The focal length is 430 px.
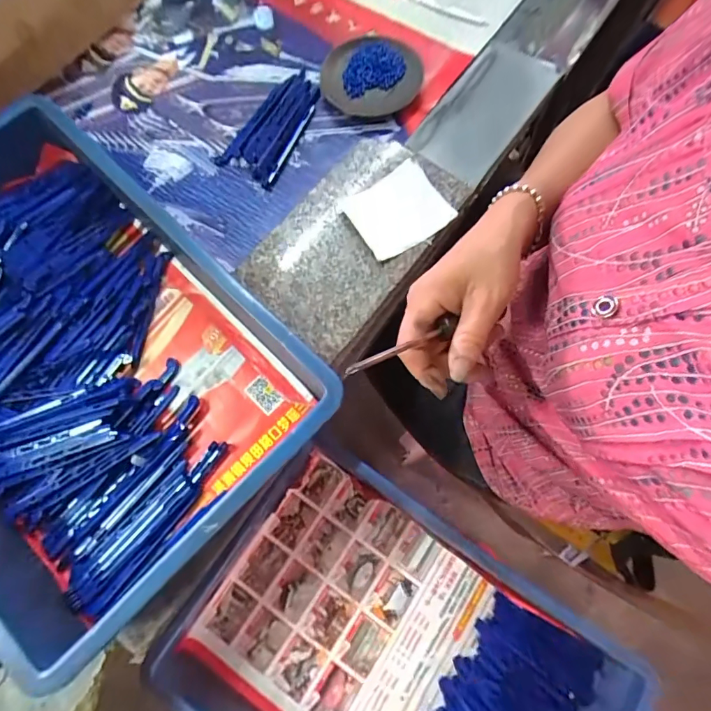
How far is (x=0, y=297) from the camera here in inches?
15.94

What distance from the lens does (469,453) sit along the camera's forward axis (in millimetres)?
486

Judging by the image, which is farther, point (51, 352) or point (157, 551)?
point (51, 352)

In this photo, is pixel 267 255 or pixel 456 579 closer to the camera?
pixel 267 255

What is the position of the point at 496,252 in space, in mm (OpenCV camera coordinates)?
(96, -70, 295)

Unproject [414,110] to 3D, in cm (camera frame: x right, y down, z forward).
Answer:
(6.7, -27.8, 49.4)

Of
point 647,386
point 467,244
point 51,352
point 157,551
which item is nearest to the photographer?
point 647,386

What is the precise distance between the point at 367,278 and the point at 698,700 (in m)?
1.207

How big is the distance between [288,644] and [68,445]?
1.068ft

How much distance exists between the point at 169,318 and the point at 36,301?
11.8cm

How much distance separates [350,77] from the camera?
50.9 cm

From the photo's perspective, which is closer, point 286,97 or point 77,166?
point 77,166

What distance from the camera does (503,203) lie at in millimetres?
331

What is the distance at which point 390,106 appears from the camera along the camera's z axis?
0.503 m

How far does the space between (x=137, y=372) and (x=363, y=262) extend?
0.238m

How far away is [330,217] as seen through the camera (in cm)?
43.8

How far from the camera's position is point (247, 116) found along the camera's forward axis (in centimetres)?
51.3

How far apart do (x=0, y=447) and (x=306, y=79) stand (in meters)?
0.501

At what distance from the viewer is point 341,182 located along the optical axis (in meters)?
0.443

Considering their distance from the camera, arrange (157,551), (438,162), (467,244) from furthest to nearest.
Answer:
(438,162) > (157,551) > (467,244)

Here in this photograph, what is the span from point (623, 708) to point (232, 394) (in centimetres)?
49.7

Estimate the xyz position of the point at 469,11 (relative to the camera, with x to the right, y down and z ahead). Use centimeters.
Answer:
(14.5, -43.6, 55.1)

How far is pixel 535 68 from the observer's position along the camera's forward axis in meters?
0.504
